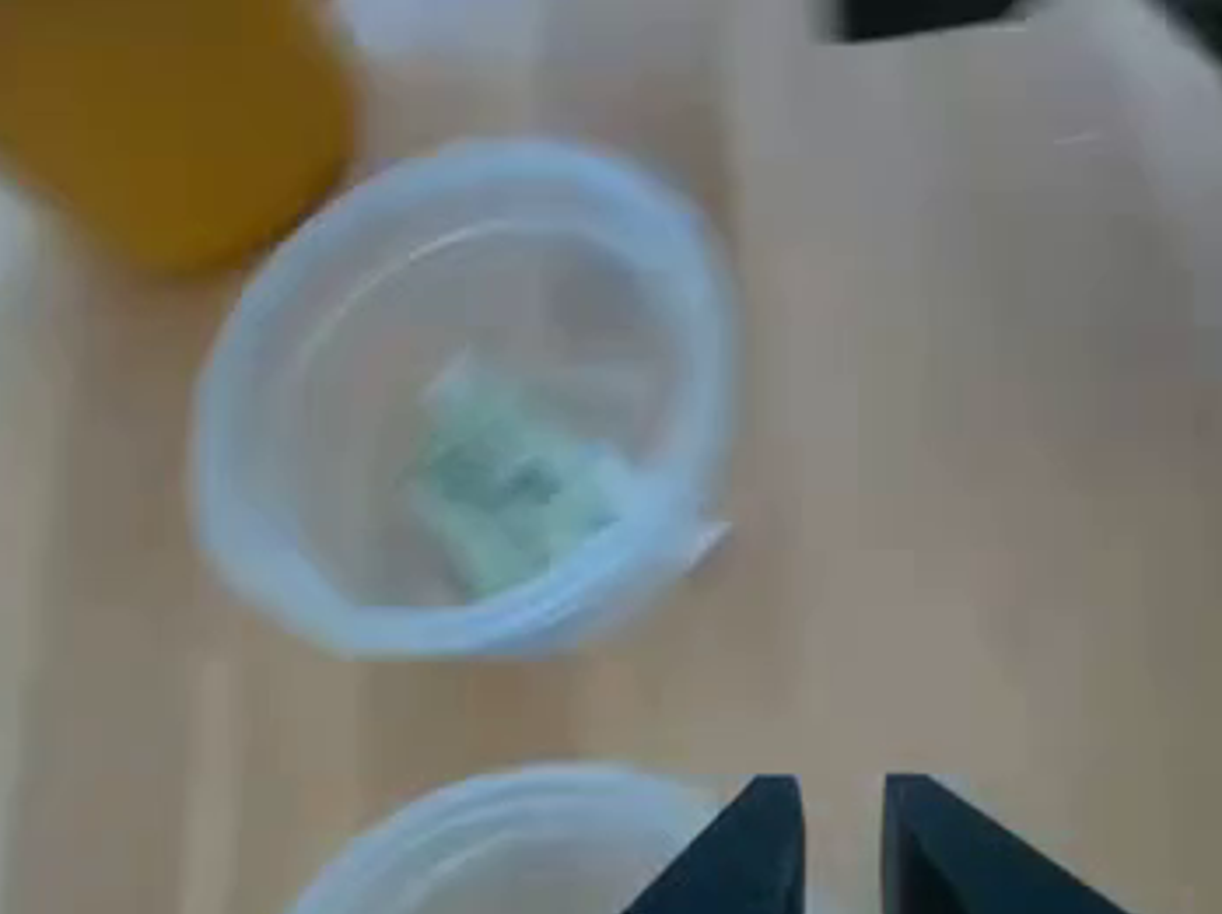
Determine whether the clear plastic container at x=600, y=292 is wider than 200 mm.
No.
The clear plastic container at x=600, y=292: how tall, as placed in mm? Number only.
48
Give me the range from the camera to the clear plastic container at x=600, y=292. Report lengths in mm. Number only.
265
